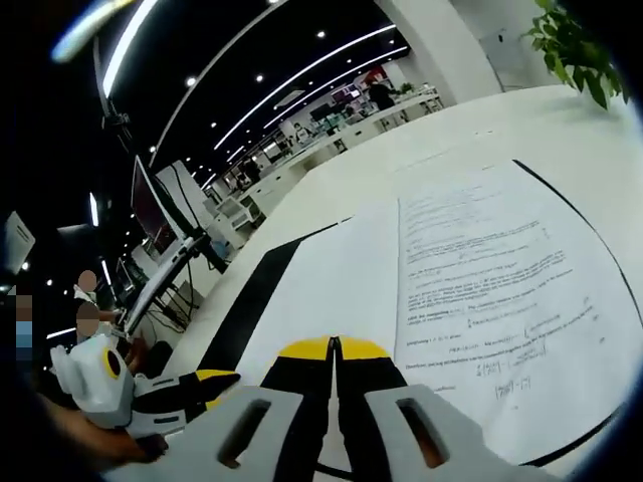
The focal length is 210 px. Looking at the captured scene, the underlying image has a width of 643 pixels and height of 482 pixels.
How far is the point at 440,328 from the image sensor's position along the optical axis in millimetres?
116

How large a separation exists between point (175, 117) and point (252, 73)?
191.0cm

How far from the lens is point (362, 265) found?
21.8 centimetres

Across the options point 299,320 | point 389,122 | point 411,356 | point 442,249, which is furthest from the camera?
point 389,122

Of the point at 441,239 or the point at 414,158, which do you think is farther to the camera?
the point at 414,158

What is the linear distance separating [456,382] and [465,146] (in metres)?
0.41

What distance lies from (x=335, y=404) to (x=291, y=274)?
0.21 m

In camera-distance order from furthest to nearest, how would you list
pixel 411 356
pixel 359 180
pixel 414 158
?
pixel 359 180 > pixel 414 158 > pixel 411 356

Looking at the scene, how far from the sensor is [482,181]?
0.653 feet

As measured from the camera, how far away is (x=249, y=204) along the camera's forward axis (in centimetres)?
309.4

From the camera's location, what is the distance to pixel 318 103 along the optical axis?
557.0 cm

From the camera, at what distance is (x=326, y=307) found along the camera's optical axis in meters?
0.20

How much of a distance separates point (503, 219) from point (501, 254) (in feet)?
0.15

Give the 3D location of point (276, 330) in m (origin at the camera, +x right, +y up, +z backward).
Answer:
(-0.058, -0.093, -0.215)

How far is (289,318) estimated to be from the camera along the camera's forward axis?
8.66 inches

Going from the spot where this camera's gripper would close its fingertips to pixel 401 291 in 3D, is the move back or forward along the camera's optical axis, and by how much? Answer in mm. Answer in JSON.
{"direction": "forward", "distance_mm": 35}

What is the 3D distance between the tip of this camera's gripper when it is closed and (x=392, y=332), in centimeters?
4.1

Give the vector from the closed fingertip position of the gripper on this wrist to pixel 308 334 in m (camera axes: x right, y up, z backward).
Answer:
(-0.023, -0.020, -0.058)

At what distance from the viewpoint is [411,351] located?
115 mm

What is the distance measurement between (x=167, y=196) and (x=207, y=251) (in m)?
0.22

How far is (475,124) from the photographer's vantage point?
38.2 cm

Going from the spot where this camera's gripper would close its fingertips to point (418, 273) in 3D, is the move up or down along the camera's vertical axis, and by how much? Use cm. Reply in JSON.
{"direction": "up", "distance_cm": 3.9}

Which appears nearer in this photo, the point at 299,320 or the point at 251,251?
the point at 299,320

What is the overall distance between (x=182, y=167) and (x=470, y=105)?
17.828ft

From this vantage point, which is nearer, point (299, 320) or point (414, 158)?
point (299, 320)

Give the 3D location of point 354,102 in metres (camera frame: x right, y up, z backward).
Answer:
(0.565, 3.318, -4.080)

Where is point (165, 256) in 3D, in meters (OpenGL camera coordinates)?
(-0.442, -0.027, -0.445)
